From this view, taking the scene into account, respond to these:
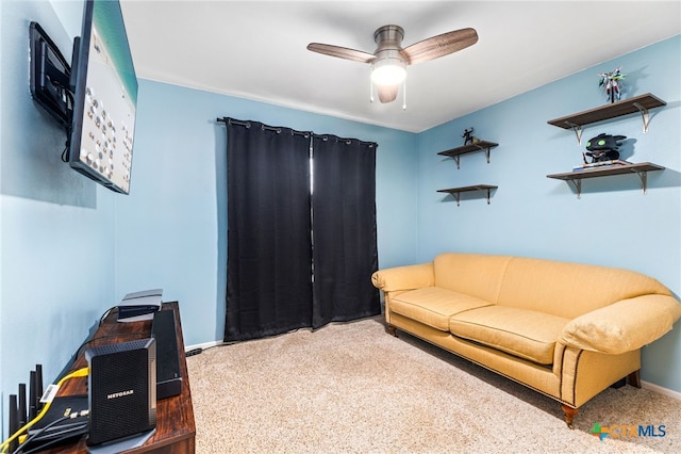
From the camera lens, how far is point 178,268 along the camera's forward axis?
2740 mm

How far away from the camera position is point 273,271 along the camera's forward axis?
307cm

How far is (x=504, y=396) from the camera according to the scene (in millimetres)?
2021

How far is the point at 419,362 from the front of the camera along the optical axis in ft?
8.26

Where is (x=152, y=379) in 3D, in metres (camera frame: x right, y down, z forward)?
(-0.49, 0.40, 0.79)

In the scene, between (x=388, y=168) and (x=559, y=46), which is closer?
(x=559, y=46)

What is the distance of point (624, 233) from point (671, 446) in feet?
4.45

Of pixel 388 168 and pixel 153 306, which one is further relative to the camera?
pixel 388 168

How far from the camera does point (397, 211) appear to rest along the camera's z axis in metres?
4.03

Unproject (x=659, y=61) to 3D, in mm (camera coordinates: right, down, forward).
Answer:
(2227, -1156, 2113)

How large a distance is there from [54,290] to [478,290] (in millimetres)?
3018

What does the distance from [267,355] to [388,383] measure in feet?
3.60

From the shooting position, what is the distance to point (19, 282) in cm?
86

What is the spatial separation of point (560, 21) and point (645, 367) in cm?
243

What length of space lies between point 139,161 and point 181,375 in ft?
7.33

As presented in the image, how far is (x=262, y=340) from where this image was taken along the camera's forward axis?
2.99 metres

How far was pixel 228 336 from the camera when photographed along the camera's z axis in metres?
2.88

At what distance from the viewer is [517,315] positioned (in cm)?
227

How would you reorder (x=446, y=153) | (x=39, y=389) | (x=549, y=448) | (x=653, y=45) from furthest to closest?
(x=446, y=153) > (x=653, y=45) > (x=549, y=448) > (x=39, y=389)

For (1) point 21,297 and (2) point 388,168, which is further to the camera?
(2) point 388,168

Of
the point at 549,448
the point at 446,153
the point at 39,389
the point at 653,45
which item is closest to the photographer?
the point at 39,389

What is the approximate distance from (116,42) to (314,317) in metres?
2.72

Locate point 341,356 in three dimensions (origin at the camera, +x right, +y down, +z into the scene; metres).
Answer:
(0.00, 1.13, 2.64)
